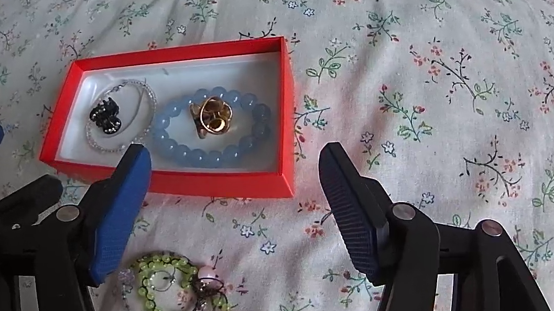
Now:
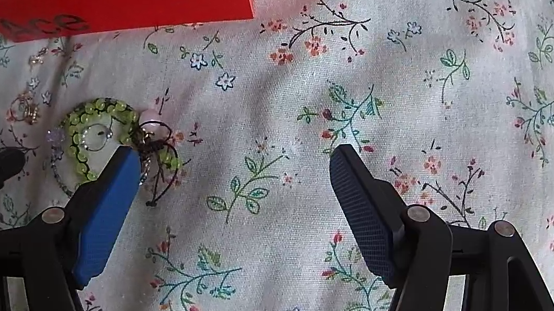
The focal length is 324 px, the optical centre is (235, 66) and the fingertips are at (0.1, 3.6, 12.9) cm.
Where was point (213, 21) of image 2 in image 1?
[259, 198]
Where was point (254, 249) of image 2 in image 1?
out of view
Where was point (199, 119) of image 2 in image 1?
[246, 275]
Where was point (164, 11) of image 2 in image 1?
[219, 190]
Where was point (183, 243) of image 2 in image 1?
out of view
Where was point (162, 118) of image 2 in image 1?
[216, 272]
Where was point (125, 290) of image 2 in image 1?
out of view
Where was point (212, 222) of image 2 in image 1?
out of view
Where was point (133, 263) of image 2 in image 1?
out of view
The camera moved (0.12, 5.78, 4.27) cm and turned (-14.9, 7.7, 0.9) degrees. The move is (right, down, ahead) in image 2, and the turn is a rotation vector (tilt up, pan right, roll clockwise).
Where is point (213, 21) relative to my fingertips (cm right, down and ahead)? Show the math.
Match in image 1: (259, 198)
Lens distortion: too large to triangulate
Depth by eye ≈ 17.8 cm
Right of the camera = (x - centre x) × depth / focal length = (213 - 235) × 17.8 / 324 = -1.2 cm
Down from the camera = (y - centre y) × depth / focal length = (21 - 66) × 17.8 / 324 = -2.5 cm
Offset = (right, down, depth) - fingertips = (-1.2, -2.5, 17.8) - (0.1, 3.6, 12.9) = (-1.3, -6.1, 4.9) cm
Between the fingers? no
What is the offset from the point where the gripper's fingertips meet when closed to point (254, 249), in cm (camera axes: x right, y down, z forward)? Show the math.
Match in image 1: out of view, so can't triangulate
Depth by eye ≈ 13.0 cm
Right of the camera ≈ 0.8 cm
Down from the camera ≈ 8.3 cm
Offset = (right, down, depth) - fingertips = (0.8, 8.3, 13.0) - (0.1, 3.6, 12.9) = (0.7, 4.7, 0.1) cm
Between the fingers? no
